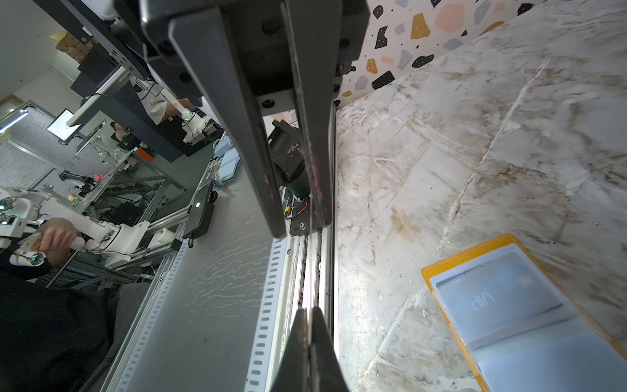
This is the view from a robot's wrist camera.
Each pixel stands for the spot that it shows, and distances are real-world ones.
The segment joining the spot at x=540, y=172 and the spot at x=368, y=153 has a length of 244 mm.
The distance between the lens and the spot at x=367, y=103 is 538 mm.
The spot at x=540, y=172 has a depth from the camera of 264 mm.
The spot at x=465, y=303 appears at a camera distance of 229 mm.
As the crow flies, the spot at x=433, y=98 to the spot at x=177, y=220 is 784 mm.
